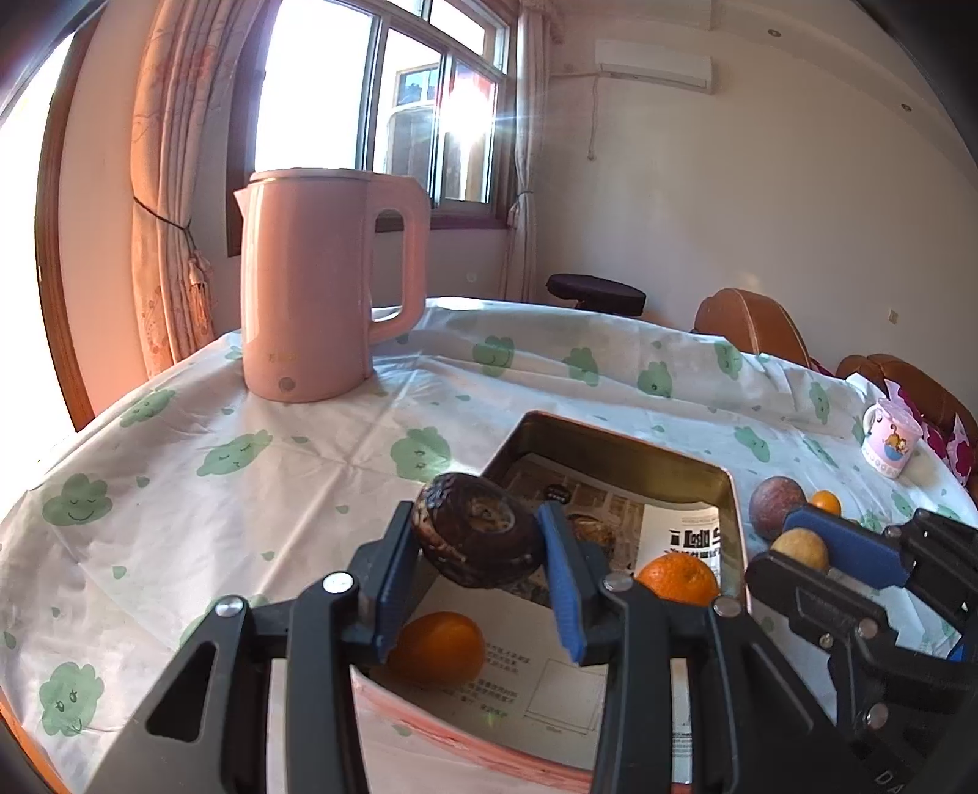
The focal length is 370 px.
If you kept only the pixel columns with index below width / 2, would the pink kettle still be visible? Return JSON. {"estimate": "yes"}
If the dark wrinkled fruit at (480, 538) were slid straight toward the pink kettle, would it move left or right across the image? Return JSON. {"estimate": "left"}
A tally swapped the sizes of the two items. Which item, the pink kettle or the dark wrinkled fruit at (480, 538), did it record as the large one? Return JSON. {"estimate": "the dark wrinkled fruit"}
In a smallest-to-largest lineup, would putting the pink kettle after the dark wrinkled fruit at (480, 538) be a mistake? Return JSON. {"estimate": "no"}
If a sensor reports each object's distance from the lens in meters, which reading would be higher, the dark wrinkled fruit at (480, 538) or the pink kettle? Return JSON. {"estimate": "the pink kettle"}
